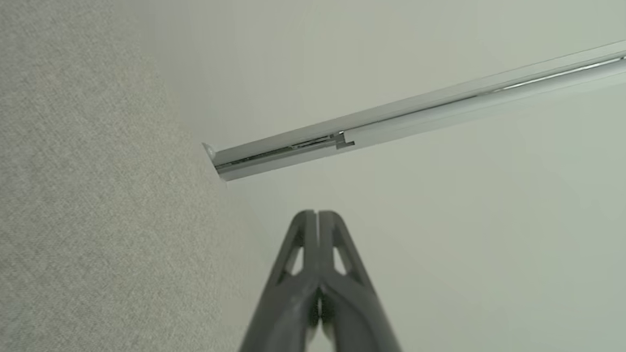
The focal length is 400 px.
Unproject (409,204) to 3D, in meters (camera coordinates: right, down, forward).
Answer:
(0.204, 0.062, 0.830)

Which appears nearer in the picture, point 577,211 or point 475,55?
point 475,55

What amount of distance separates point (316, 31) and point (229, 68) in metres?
0.166

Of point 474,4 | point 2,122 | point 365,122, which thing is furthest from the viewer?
point 365,122

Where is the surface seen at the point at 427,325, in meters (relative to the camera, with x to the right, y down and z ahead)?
(0.297, 0.388, 0.999)

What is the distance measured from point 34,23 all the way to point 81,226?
0.397ft

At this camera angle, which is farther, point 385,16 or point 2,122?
point 385,16

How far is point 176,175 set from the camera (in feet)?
1.136

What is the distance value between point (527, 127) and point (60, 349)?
2.578 feet

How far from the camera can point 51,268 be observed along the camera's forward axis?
0.192 m

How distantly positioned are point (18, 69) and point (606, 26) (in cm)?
81.7

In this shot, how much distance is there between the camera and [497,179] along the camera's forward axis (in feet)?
2.608

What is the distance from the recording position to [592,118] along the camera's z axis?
2.380 ft

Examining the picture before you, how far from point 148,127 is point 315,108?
1.489ft

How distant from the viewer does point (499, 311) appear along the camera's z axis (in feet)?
3.181

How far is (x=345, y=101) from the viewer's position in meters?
0.742

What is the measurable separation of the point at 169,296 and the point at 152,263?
0.026 meters

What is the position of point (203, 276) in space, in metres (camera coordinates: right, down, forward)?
(-0.091, 0.084, 0.331)

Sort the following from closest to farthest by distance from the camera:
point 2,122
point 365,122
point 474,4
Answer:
1. point 2,122
2. point 474,4
3. point 365,122

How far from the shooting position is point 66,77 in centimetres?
24.5

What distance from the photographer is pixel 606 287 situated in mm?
916

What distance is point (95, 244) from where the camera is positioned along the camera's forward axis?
0.735ft

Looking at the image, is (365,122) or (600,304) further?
(600,304)
